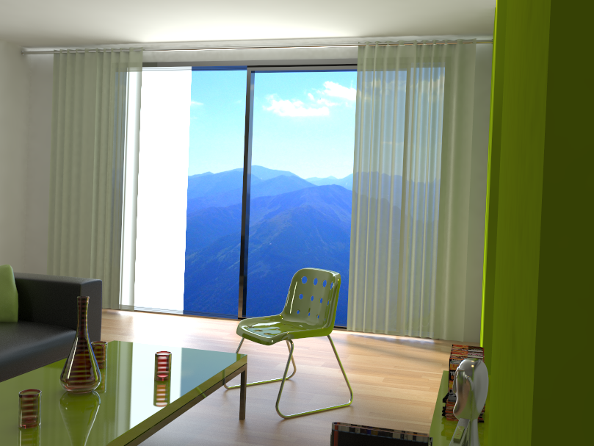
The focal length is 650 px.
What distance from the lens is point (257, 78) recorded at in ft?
40.5

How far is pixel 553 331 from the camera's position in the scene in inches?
16.4

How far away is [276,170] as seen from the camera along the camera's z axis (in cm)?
1241

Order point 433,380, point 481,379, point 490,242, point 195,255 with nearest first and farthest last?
point 481,379 → point 490,242 → point 433,380 → point 195,255

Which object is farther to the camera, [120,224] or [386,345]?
[120,224]

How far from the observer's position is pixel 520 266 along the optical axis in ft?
1.95

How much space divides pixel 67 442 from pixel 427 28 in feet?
14.1

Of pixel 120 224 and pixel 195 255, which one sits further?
pixel 195 255

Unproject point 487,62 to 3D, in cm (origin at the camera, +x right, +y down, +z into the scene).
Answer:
(164, -139, 557)

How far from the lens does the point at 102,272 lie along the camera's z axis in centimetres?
652

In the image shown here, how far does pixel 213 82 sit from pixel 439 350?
8.30 metres

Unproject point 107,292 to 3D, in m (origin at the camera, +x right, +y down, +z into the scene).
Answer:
(-1.88, 0.69, 6.50)

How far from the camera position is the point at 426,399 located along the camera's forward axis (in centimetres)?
399

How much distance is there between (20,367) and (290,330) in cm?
149

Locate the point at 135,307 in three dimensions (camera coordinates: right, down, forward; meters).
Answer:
(-1.65, 0.86, 6.68)

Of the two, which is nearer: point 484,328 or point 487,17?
point 484,328

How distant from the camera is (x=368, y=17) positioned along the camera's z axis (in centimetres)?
508

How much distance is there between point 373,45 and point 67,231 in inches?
139

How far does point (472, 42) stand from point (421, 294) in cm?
220

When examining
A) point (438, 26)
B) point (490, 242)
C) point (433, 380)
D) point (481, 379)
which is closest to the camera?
point (481, 379)

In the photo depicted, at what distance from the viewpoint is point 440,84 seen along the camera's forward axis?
220 inches

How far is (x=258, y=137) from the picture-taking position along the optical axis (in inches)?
488

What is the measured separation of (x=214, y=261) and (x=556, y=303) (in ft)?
39.8
